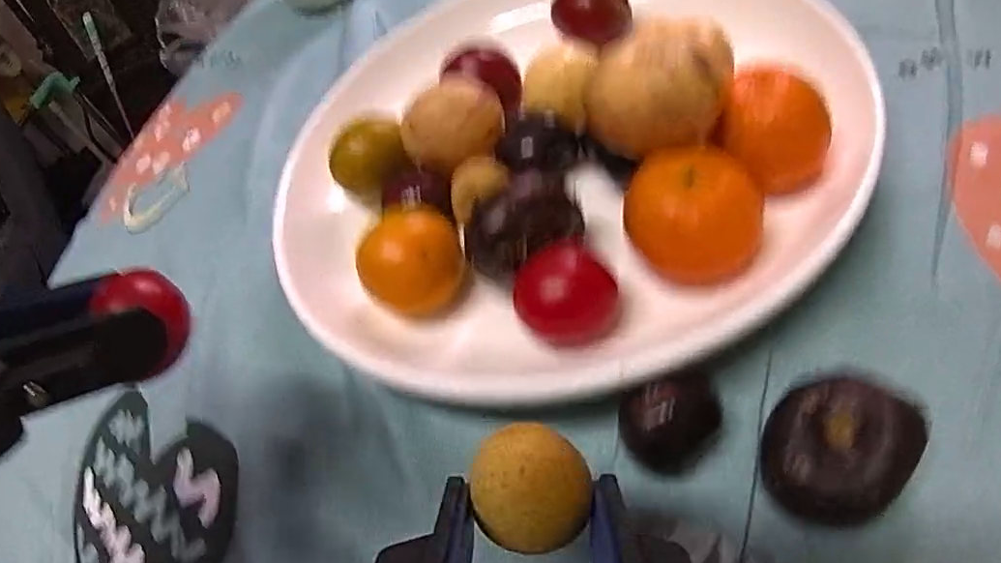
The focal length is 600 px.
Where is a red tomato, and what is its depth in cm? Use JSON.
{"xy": [567, 295], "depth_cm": 17.4}
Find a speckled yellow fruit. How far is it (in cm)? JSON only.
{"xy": [529, 483], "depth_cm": 10.8}
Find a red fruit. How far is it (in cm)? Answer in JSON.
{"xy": [593, 12], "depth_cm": 24.3}
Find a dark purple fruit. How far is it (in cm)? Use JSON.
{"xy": [840, 448], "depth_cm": 13.9}
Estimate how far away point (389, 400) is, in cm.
21.2
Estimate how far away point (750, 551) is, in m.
0.152
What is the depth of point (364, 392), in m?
0.217
